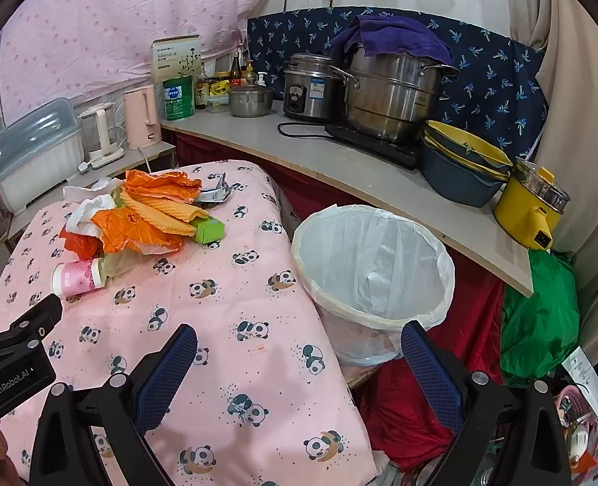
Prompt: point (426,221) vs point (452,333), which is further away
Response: point (452,333)

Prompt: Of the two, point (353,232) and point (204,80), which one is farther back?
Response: point (204,80)

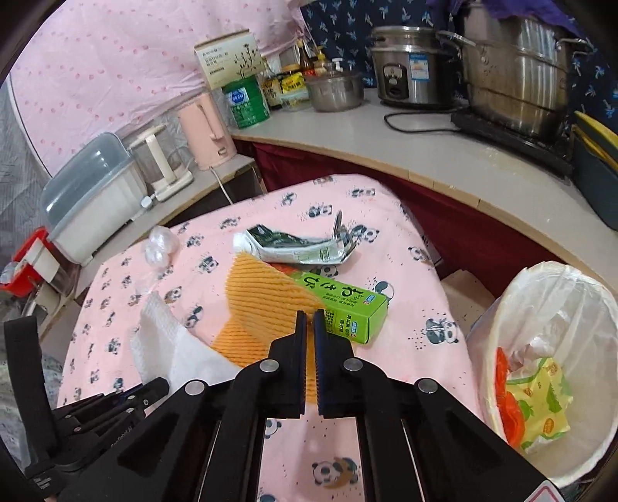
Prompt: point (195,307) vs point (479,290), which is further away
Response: point (479,290)

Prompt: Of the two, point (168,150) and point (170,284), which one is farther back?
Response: point (168,150)

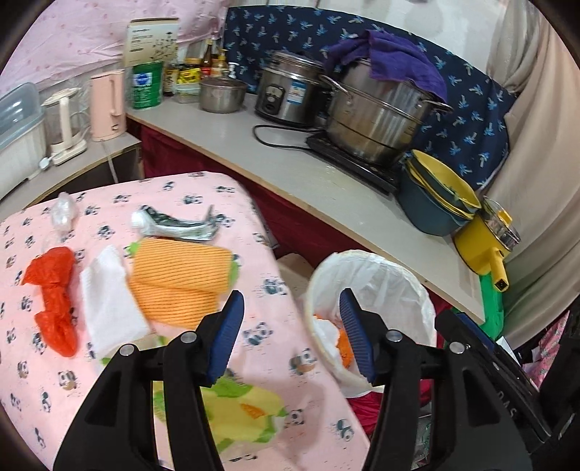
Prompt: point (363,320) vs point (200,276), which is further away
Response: point (200,276)

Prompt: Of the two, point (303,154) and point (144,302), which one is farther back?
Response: point (303,154)

